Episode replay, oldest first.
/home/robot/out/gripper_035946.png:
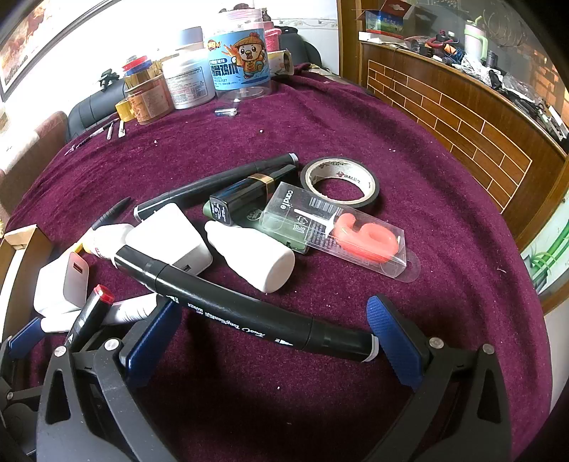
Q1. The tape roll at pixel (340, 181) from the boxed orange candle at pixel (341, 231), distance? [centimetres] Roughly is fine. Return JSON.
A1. {"estimate_cm": 7}

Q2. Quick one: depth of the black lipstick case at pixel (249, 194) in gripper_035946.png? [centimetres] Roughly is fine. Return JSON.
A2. {"estimate_cm": 13}

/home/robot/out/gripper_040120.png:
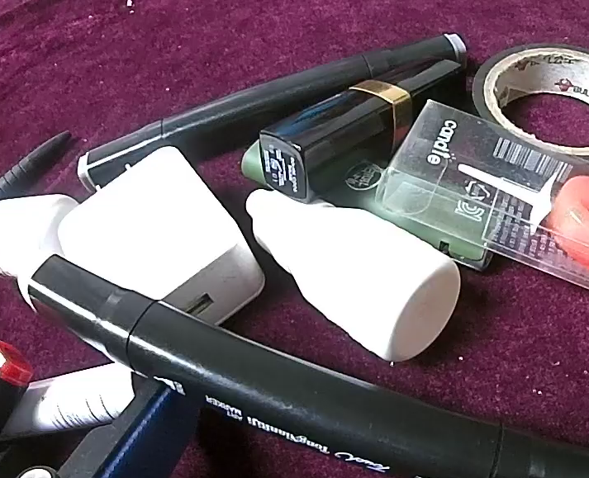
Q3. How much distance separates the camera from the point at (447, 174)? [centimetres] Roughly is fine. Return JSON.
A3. {"estimate_cm": 12}

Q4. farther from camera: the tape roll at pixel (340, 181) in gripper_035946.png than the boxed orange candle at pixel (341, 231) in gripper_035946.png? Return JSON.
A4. {"estimate": true}

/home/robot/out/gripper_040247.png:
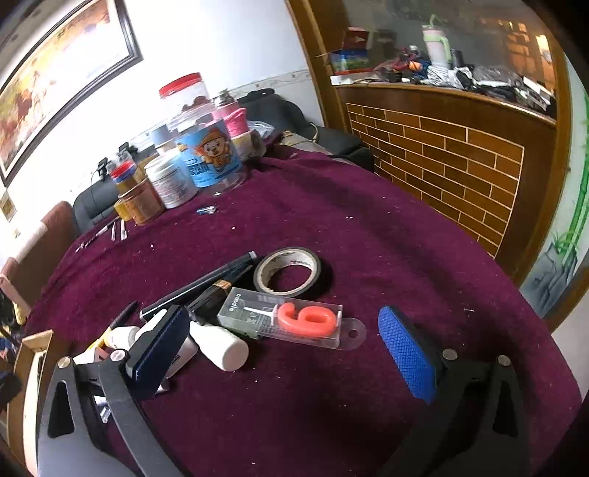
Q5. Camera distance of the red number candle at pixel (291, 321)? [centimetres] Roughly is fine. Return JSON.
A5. {"estimate_cm": 15}

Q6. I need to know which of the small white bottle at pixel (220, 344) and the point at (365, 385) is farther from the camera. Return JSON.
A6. {"estimate": "small white bottle at pixel (220, 344)"}

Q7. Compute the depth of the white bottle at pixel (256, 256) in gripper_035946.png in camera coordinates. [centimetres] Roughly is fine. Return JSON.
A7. {"estimate_cm": 11}

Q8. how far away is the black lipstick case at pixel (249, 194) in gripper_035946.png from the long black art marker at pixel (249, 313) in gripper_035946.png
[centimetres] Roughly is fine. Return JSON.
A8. {"estimate_cm": 7}

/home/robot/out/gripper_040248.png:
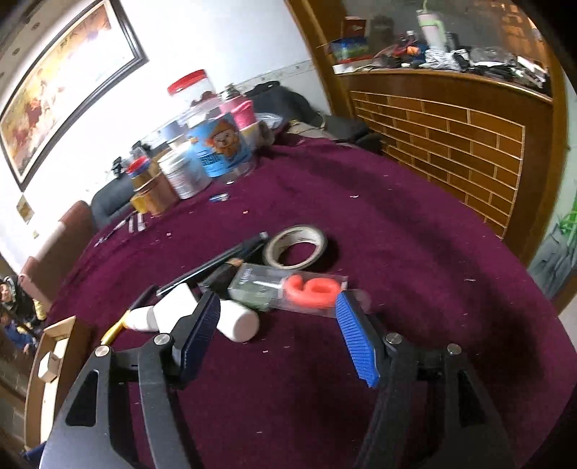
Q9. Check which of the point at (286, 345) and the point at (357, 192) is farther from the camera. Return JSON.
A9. {"estimate": "point at (357, 192)"}

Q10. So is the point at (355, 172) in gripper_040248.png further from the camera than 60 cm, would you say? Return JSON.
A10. {"estimate": false}

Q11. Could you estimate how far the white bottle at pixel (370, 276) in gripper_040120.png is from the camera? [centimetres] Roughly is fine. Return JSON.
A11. {"estimate_cm": 11}

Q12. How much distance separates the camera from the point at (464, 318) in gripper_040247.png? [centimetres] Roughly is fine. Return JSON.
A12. {"estimate_cm": 12}

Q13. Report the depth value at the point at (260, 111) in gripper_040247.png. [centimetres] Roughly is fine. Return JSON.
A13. {"estimate_cm": 130}

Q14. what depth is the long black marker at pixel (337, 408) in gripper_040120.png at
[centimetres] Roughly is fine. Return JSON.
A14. {"estimate_cm": 9}

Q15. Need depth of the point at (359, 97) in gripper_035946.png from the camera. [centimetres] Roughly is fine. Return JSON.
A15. {"estimate_cm": 25}

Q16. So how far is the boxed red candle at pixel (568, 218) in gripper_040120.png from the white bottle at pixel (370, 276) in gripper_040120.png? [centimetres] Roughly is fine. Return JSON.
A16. {"estimate_cm": 5}

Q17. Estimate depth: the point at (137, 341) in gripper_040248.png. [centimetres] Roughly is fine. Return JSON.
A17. {"estimate_cm": 20}

